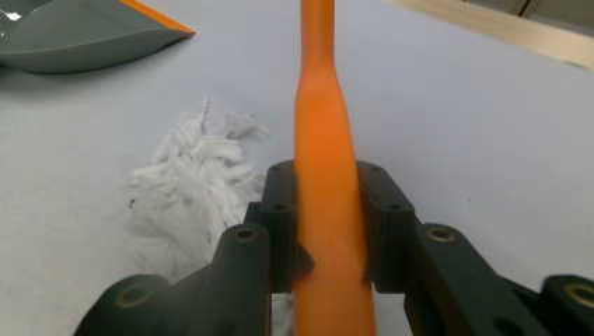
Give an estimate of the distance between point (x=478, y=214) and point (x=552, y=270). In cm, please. 4.1
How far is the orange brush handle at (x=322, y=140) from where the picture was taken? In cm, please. 11.0
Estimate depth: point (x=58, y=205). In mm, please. 176
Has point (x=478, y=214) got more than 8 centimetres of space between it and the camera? Yes.
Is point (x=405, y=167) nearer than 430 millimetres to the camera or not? Yes.
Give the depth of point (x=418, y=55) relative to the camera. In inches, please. 10.2
